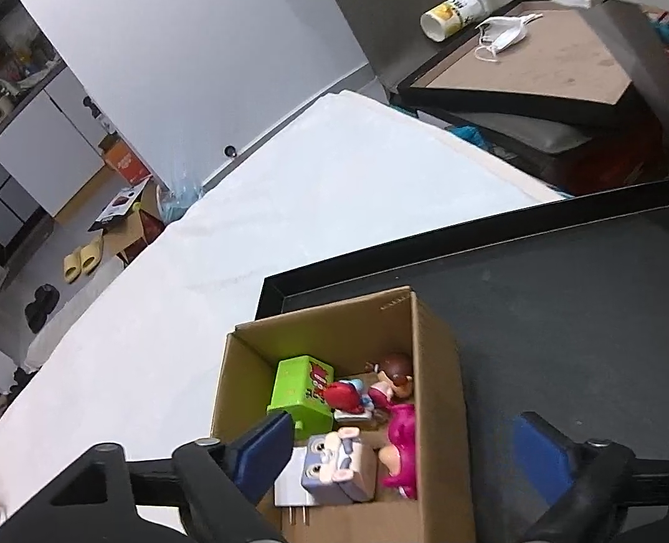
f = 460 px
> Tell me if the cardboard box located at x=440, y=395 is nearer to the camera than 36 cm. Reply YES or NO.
YES
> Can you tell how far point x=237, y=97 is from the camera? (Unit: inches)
59.6
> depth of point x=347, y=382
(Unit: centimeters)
30.9
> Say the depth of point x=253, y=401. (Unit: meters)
0.337
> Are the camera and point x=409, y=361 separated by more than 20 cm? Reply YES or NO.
YES
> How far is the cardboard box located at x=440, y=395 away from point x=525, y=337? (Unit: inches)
4.2
